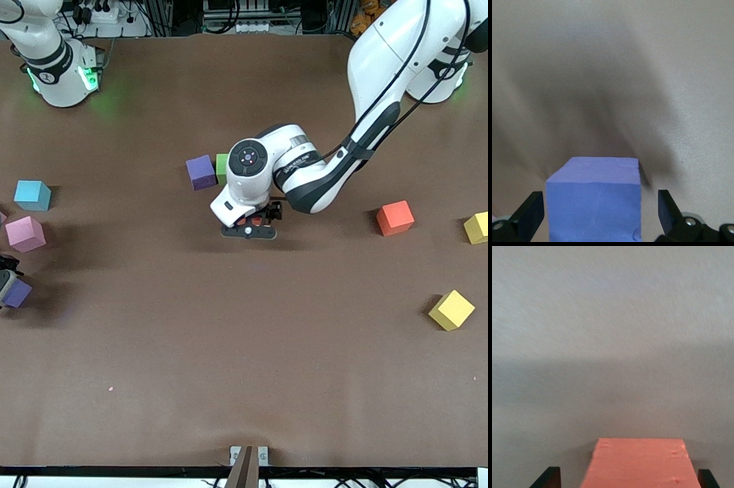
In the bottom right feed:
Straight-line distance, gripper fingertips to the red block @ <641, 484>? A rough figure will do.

Roughly 5 centimeters.

